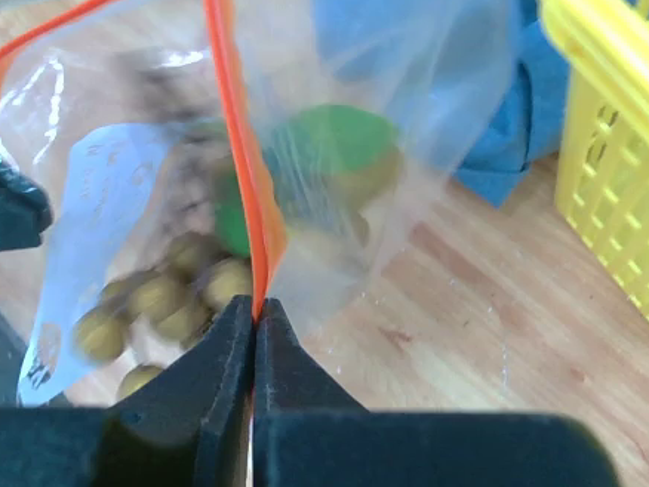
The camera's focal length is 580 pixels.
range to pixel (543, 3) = 17.8cm
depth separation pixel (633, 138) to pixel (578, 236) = 17.0cm
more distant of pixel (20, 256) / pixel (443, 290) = pixel (20, 256)
